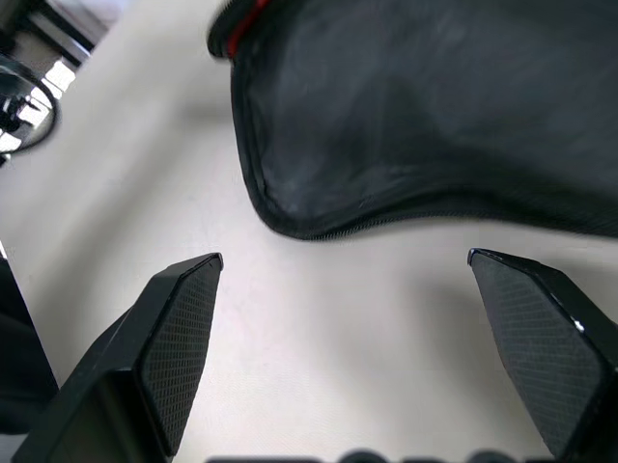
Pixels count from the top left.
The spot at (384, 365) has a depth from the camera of 14.4 cm.
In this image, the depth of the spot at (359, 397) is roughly 14.4 cm.
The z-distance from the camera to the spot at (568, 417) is 6.6 cm.
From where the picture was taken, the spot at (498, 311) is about 9.1 cm away.
